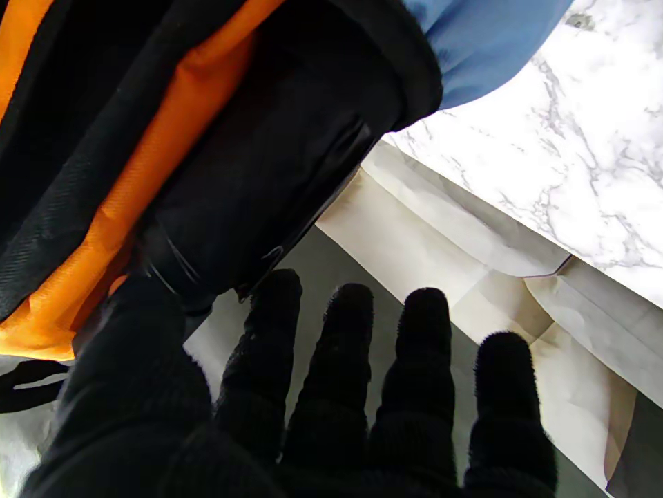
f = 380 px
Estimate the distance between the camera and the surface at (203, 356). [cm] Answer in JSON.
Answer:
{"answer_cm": 70.3}
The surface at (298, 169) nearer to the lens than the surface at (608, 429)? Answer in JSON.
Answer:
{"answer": true}
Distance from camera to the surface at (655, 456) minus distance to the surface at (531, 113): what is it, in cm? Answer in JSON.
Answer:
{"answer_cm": 26.2}
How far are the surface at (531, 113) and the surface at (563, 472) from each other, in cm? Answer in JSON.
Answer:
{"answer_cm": 55.6}
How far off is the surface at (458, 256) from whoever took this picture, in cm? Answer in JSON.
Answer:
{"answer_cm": 67.7}
